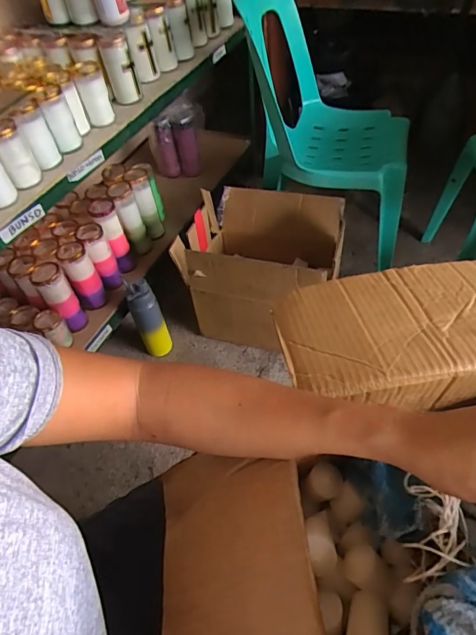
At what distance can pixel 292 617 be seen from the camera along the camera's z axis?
10.79 inches

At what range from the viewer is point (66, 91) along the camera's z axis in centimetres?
93.7

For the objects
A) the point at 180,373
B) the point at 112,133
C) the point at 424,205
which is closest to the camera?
the point at 180,373

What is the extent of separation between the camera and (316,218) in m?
1.260

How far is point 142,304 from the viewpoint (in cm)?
113.8

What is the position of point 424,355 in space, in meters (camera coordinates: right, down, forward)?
(0.169, 0.035, 0.383)

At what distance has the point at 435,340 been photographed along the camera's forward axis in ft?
1.304

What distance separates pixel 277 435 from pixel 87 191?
47.41 inches

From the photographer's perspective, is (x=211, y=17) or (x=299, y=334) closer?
(x=299, y=334)

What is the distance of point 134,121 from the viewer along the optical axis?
103.5 centimetres

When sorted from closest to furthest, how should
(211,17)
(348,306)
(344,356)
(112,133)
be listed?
(344,356), (348,306), (112,133), (211,17)

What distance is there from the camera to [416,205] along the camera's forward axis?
1.640 metres

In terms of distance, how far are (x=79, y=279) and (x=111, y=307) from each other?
13.0cm

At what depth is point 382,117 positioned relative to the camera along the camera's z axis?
4.138 ft

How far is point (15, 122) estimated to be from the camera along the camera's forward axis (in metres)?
0.805

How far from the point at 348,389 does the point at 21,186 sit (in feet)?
2.558

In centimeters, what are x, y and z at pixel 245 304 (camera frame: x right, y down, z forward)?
(2.1, -3.6, 113.7)

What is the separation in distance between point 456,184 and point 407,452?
1271mm

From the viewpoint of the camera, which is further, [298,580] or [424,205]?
[424,205]

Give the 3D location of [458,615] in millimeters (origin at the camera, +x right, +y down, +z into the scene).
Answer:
(170, 229, 323)

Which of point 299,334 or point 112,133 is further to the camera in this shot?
point 112,133

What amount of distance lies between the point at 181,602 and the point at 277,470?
13.6cm

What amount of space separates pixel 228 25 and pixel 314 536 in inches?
61.38
